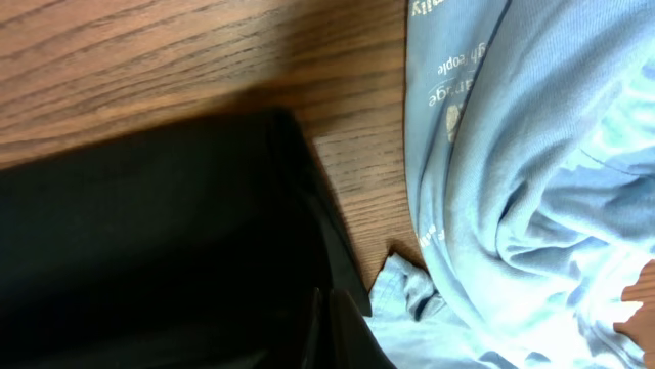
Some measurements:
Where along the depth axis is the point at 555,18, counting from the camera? 108 mm.
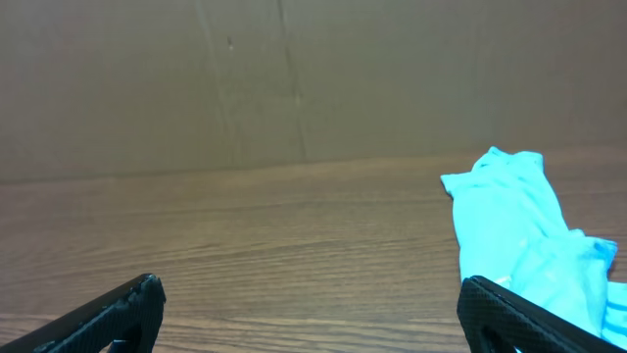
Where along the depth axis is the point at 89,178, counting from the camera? 730 mm.
